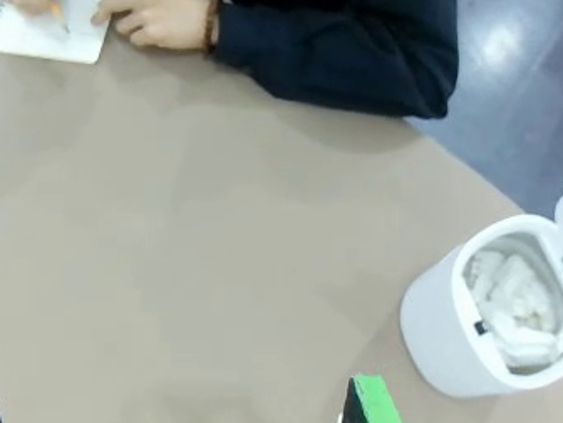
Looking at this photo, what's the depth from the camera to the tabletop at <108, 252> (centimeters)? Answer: 56.7
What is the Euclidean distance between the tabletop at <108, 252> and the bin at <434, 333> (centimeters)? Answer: 31.1
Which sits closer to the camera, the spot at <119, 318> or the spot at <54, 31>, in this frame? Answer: spot at <119, 318>
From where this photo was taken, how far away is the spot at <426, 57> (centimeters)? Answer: 59.6
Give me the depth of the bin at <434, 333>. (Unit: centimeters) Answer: 50.2
